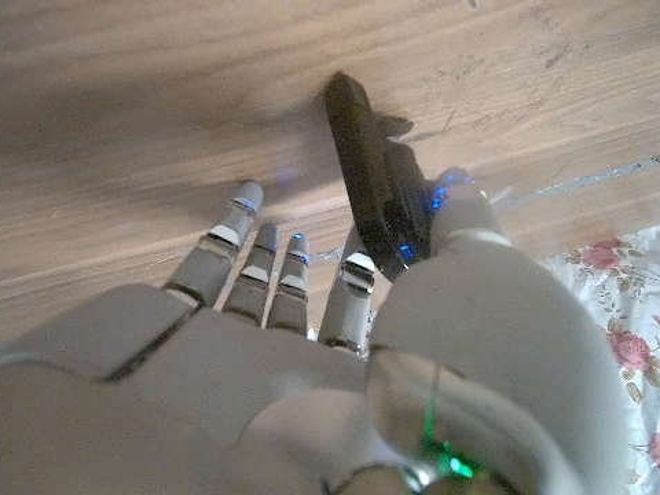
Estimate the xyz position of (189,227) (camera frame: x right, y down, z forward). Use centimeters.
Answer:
(-9.2, -1.2, 19.9)

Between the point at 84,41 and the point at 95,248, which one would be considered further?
the point at 95,248

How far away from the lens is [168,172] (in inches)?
6.19

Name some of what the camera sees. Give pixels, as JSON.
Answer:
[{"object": "black sprayer", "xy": [367, 162]}]

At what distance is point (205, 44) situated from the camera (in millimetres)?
114

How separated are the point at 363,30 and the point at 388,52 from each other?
0.053 ft

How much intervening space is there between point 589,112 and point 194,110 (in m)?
0.25

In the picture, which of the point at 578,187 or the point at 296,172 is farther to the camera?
the point at 578,187

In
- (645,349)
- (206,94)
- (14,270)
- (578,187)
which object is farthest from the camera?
(645,349)

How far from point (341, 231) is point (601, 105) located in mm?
197

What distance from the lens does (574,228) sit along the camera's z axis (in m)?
0.45

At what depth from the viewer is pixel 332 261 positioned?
1.008 ft

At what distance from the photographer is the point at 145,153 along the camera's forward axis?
144 mm

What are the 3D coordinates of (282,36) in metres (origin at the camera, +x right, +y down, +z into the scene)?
(-0.018, -0.074, 0.120)

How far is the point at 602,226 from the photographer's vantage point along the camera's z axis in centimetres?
48.6

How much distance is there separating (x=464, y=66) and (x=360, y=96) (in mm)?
63

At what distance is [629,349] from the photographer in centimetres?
47.6

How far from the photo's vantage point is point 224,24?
0.11m
